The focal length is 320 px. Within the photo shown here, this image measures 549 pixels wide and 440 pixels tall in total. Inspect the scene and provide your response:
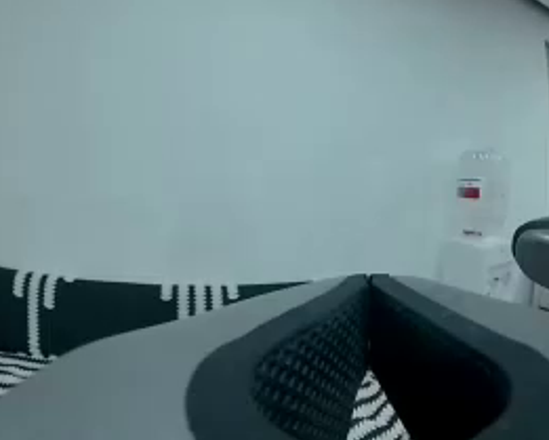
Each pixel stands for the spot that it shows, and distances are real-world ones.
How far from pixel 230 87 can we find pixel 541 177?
251.4cm

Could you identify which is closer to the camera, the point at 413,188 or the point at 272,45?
the point at 272,45

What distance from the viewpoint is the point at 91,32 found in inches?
47.66

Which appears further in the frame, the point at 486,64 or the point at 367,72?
the point at 486,64

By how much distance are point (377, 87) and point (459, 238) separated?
98.5 centimetres

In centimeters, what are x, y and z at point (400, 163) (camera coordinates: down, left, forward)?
(-29.6, -69.3, 166.2)

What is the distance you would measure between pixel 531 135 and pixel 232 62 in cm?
235.5

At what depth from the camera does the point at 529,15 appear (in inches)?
73.15

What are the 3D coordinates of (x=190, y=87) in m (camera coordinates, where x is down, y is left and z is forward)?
(-0.559, 0.393, 1.351)

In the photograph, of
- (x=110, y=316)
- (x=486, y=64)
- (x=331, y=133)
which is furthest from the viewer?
(x=486, y=64)

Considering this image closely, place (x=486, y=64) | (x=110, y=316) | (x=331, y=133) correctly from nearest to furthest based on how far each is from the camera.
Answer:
(x=110, y=316)
(x=331, y=133)
(x=486, y=64)

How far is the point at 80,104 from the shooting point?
1.259 metres

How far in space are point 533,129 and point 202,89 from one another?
2.510 meters

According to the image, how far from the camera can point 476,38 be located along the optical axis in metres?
1.720

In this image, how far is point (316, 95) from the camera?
1490 mm

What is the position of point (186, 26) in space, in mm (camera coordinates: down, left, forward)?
(-840, 447, 1297)

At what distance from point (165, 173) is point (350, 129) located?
909 millimetres

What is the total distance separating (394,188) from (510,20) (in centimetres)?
192.9

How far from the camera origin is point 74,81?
1235 millimetres

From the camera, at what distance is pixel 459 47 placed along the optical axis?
168.4cm

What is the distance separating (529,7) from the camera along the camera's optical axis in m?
1.855

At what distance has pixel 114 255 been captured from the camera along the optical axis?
4.547ft

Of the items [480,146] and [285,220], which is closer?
[285,220]
